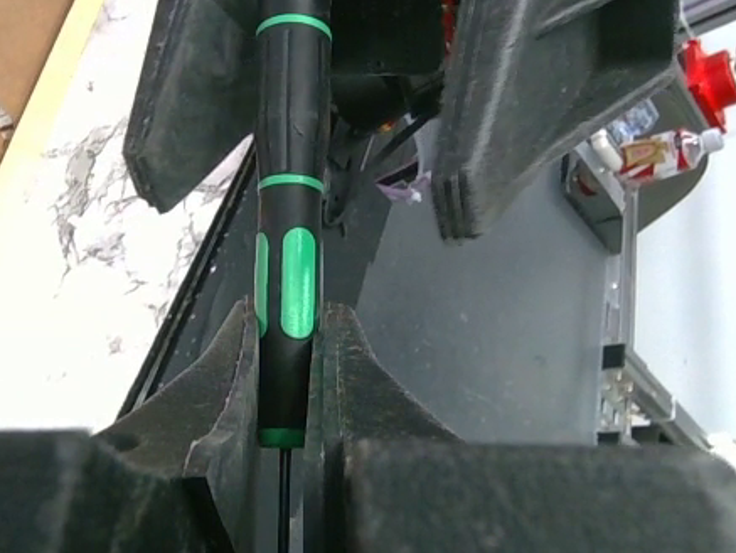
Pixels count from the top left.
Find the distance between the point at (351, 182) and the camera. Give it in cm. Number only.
52
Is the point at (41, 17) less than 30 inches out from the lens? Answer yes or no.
Yes
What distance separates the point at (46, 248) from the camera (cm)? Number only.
33
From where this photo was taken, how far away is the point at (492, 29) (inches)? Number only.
4
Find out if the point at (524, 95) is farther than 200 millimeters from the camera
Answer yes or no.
No
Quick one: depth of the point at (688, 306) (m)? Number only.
1.98
